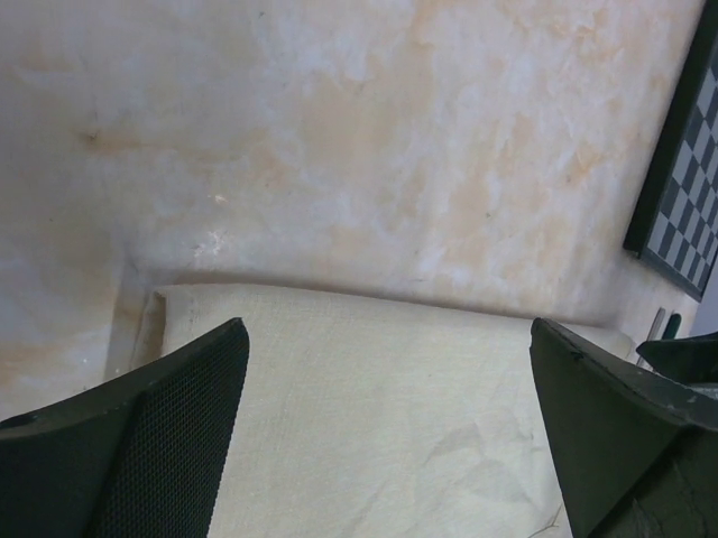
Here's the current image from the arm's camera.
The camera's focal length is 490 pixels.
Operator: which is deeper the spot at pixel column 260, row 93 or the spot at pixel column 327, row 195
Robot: The spot at pixel column 327, row 195 is the more distant one.
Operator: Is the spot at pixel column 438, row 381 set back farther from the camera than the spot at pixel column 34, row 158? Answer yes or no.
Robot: yes
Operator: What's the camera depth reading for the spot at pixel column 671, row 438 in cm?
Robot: Around 7 cm.
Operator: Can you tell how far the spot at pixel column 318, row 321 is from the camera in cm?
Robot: It's 23 cm away.
